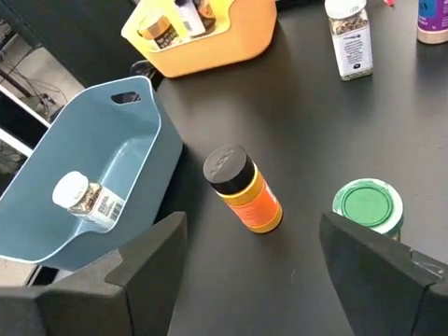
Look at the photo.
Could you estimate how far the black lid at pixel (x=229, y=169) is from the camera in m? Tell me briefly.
Roughly 0.273 metres.

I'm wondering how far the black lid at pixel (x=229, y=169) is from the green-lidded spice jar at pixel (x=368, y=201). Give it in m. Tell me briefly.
Roughly 0.118 metres.

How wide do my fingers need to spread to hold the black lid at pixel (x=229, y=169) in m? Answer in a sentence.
My estimate is 0.041 metres.

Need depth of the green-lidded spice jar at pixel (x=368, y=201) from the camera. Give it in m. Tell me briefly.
About 0.205 metres from the camera.

